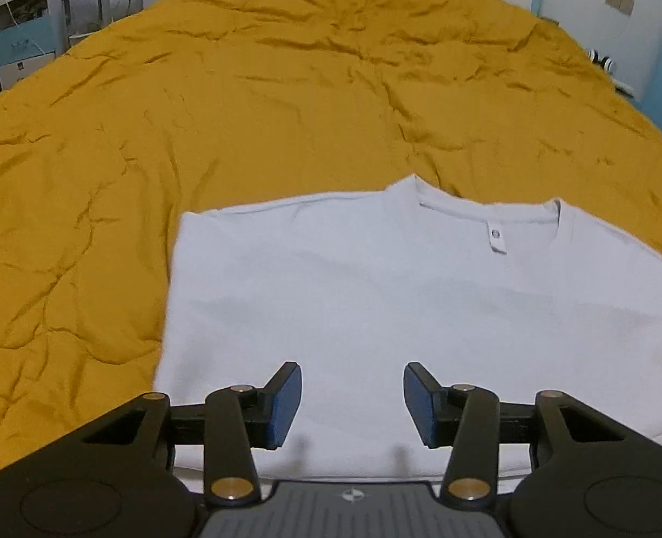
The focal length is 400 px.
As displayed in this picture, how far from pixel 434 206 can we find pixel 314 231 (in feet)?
0.385

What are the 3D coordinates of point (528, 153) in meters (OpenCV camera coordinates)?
(0.259, -0.154, 0.472)

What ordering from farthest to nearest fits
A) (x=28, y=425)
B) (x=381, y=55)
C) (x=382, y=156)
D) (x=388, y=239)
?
1. (x=381, y=55)
2. (x=382, y=156)
3. (x=388, y=239)
4. (x=28, y=425)

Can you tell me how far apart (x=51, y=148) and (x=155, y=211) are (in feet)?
0.802

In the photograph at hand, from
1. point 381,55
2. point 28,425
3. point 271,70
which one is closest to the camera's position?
point 28,425

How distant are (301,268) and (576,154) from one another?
46.3 cm

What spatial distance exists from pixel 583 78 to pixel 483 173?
0.853 metres

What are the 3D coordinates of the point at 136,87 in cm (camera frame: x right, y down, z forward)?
(-32.9, -30.3, 57.3)

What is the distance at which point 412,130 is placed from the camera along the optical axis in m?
0.490

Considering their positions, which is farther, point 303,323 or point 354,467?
point 303,323

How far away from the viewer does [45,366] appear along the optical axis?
0.702 feet

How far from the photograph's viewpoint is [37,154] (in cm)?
39.6

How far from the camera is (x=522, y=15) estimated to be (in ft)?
3.365

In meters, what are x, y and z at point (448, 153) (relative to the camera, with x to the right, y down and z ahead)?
(0.136, -0.135, 0.443)

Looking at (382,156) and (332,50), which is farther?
(332,50)

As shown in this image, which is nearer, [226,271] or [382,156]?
[226,271]

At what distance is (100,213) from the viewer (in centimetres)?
32.3

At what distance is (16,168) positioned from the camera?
370 millimetres

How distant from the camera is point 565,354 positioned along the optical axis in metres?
0.244

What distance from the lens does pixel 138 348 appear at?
232 millimetres

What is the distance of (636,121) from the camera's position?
0.714m

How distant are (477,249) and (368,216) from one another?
0.313 ft

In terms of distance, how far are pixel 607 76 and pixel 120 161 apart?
54.25 inches
